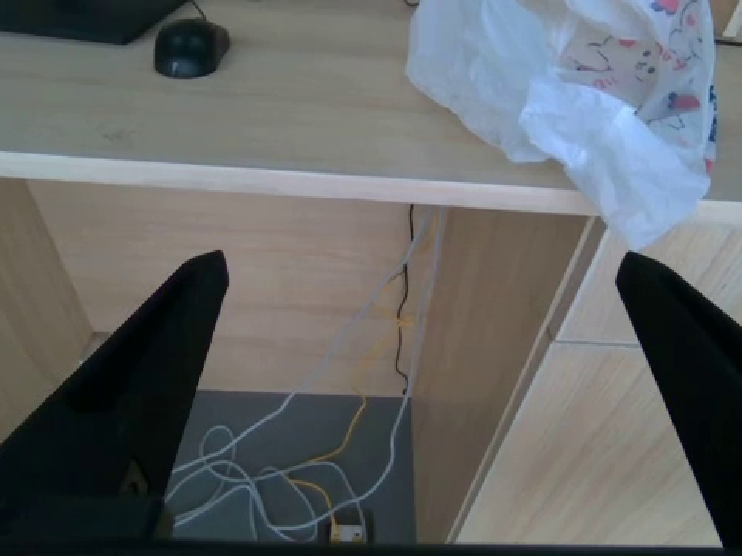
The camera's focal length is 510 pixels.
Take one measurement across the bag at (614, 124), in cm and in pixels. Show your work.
Actual size ≈ 18.3 cm
Edge pixels: (464, 124), (714, 124)
Apparent size = 714 - 464 = 250 px
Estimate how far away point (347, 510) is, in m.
1.074
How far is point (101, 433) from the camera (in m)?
0.077
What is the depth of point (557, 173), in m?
0.338
